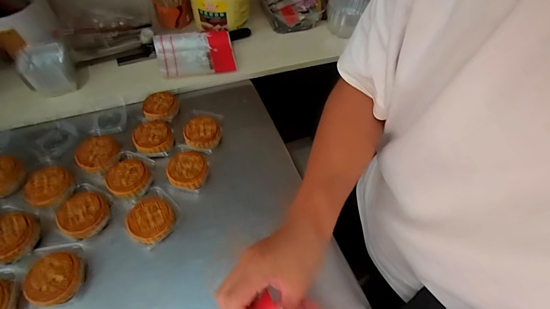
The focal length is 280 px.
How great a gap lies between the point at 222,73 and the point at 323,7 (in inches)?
13.75

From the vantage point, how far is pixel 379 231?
0.39m

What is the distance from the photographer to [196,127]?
53.5 cm

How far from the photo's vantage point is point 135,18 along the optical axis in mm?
688

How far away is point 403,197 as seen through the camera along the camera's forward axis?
13.00 inches

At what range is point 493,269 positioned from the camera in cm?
21.4

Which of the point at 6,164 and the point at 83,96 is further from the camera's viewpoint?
the point at 83,96

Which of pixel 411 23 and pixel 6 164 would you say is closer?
pixel 411 23

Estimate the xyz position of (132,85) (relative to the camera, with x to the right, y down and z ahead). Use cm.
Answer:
(-30.6, -14.9, 60.9)

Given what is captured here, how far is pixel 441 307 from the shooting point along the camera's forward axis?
12.79 inches

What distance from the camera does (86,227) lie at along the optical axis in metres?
0.43

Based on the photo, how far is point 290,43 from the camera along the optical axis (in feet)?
2.39

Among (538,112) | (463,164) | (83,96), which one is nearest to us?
(538,112)

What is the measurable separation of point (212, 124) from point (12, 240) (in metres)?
0.35

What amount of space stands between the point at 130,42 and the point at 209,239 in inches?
19.95

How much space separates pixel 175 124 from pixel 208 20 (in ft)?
0.97

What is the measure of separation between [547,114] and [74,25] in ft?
2.61

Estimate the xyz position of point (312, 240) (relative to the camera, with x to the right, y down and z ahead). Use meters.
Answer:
(0.036, 0.084, 0.276)

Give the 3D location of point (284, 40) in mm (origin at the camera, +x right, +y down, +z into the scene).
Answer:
(24, -296, 738)

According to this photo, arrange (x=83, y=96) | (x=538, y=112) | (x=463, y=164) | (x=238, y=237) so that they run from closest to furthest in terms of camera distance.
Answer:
(x=538, y=112)
(x=463, y=164)
(x=238, y=237)
(x=83, y=96)

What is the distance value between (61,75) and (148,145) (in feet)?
0.83

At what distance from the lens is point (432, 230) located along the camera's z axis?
27.6 cm

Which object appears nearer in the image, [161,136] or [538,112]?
[538,112]
